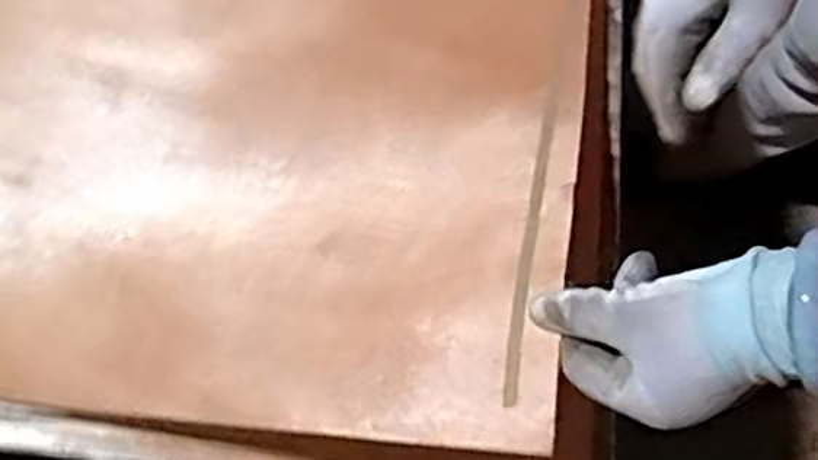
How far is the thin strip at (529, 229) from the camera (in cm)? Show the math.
Endpoints: (549, 96), (506, 406)
Physical size: about 18.2 cm
Size in the image = sqrt((549 - 506)^2 + (406 - 96)^2) = 313 px
Focal length: about 870 px
Distance = focal length * physical size / size in the image = 870 * 18.2 / 313 = 50.6 cm
